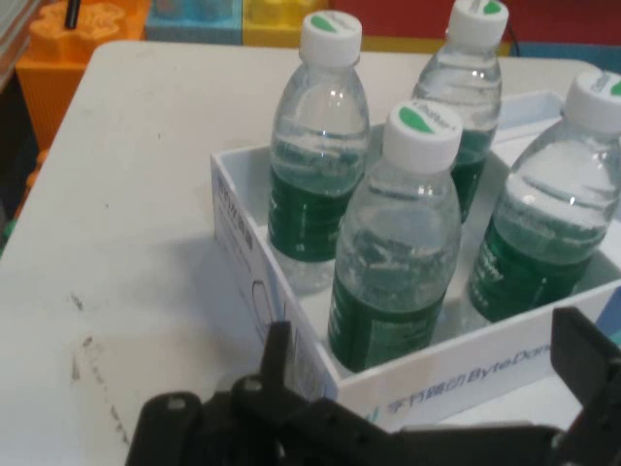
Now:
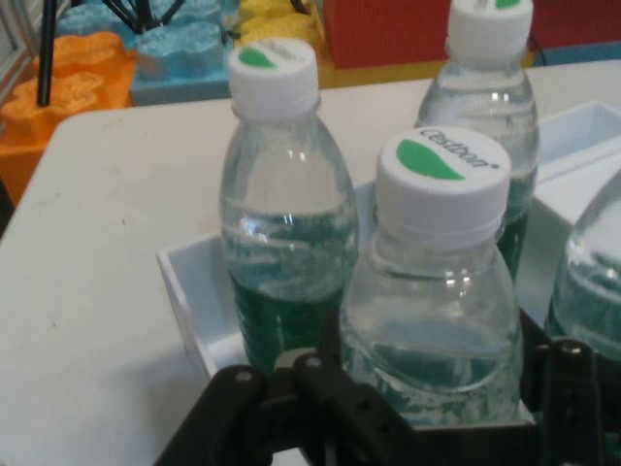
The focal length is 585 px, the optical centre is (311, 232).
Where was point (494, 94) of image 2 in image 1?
[474, 72]
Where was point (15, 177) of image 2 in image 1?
[35, 90]
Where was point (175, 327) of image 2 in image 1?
[205, 221]
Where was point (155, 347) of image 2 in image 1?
[190, 232]
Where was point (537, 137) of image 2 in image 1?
[499, 107]
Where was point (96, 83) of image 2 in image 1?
[118, 15]
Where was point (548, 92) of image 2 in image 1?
[515, 79]
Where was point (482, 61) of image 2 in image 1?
[468, 46]
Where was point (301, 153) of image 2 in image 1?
[340, 92]
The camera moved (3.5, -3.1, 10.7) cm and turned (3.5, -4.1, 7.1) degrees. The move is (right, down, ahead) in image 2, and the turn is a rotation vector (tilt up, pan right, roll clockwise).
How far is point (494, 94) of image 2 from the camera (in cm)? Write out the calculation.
In image 1: (474, 72)
Lens distortion: small
With the camera's turn undone = (474, 72) rotated by (-3.5, 4.1, -7.1) degrees = (498, 85)
Shift in y = 85 - 94 = -9 px, too small to triangulate
Estimated depth: about 24.4 cm
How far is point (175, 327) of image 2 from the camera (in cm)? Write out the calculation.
In image 1: (205, 221)
Lens distortion: small
With the camera's turn undone = (205, 221) rotated by (-3.5, 4.1, -7.1) degrees = (249, 267)
Shift in x = 249 - 175 = 74 px
Pixels from centre = 249 - 311 = -62 px
Depth = (focal length * move right - pixels from centre * move ahead) / shift = (585 * 3.5 - (-62) * 10.7) / 74 = (2047.5 - (-663.4)) / 74 = 2710.9 / 74 = 36.6 cm
